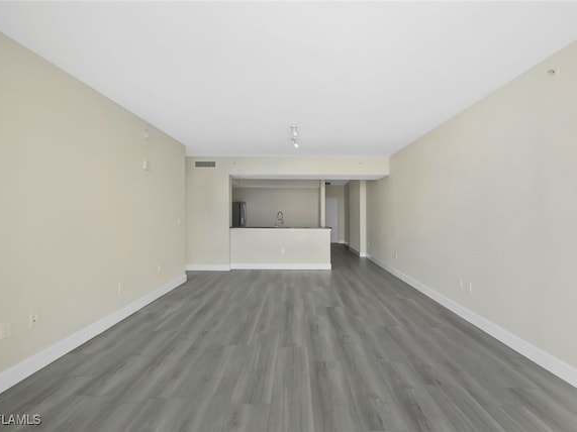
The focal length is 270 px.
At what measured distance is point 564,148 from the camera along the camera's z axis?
2033 mm

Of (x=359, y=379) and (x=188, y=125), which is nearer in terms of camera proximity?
(x=359, y=379)

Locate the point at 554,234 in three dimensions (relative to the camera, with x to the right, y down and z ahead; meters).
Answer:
(2.11, 0.15, 2.11)

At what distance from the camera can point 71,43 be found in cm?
208

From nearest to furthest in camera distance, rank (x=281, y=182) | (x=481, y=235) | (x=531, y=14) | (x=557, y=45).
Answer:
(x=531, y=14) < (x=557, y=45) < (x=481, y=235) < (x=281, y=182)

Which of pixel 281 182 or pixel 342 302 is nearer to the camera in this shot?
pixel 342 302

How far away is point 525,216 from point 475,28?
163 cm

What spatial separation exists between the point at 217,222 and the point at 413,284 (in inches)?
163

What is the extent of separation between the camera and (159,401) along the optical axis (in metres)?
1.83

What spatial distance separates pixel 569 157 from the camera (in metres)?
1.99

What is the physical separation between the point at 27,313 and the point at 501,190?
4285 millimetres

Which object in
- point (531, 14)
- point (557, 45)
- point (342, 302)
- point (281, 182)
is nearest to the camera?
point (531, 14)

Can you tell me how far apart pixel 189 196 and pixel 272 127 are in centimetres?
299

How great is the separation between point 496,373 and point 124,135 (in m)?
4.47

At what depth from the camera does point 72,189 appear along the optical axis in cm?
259

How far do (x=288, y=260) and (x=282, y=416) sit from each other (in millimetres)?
4683

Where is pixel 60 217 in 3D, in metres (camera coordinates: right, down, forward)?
(-2.03, 0.01, 2.46)

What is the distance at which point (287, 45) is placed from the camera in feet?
6.68

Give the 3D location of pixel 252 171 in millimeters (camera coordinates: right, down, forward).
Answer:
(-795, -992, 5995)

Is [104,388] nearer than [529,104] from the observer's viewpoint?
Yes

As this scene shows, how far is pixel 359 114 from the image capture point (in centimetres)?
341

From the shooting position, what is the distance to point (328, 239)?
6336mm

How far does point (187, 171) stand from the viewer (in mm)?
6045
